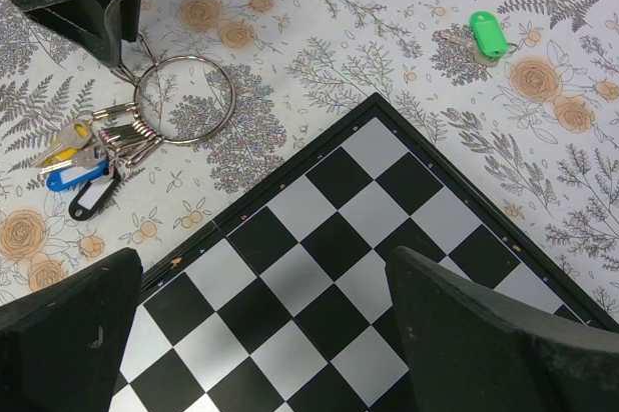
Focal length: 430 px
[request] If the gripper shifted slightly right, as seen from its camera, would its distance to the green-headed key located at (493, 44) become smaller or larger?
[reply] smaller
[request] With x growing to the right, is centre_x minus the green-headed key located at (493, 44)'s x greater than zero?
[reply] no
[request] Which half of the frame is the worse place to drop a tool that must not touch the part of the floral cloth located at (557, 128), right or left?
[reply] right
